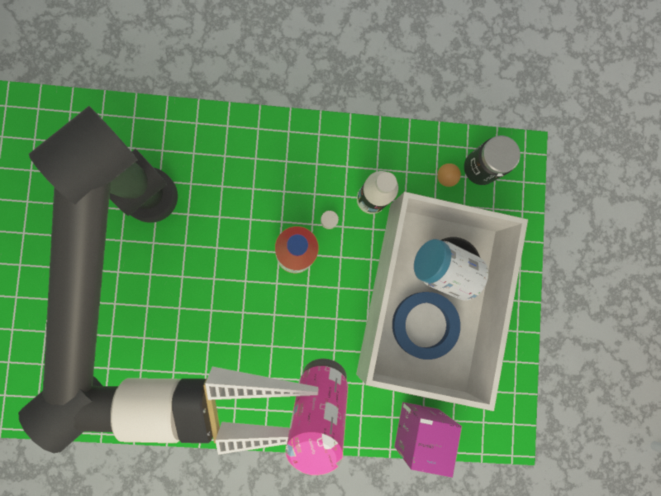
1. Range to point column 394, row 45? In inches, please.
73.0
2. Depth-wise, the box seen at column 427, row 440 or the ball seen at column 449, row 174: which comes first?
box
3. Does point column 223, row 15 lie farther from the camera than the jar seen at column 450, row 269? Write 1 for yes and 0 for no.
1
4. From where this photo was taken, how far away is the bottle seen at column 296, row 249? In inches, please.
32.6
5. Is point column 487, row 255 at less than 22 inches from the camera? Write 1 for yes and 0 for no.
0
